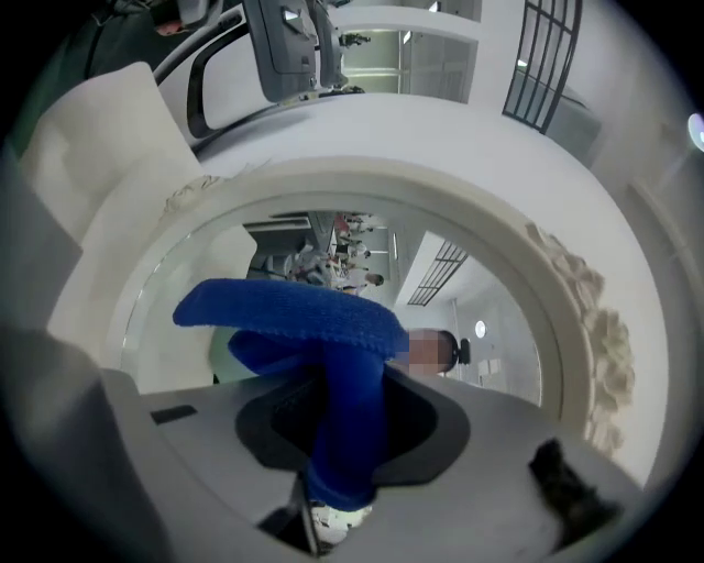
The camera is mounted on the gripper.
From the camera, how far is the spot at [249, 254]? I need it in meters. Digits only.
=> 0.713
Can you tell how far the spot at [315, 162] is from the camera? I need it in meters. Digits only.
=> 0.194
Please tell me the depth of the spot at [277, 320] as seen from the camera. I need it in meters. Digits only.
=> 0.078
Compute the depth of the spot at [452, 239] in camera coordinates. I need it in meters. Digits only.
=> 0.185
